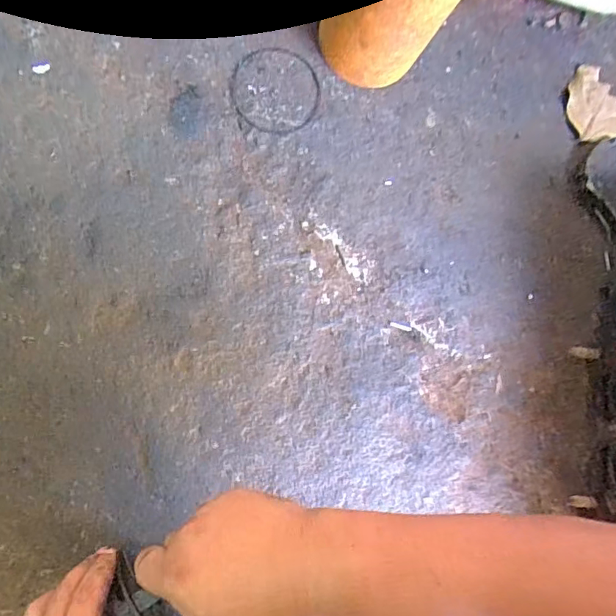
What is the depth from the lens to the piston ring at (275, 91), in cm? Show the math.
Edges: (229, 91), (321, 91)
Actual size across the line of sight ≈ 9.0 cm
Size in pixels = 321 - 229 = 92 px
Focal length ≈ 500 px
Depth = focal length * actual size / size in pixels = 500 * 9.0 / 92 = 48.9 cm
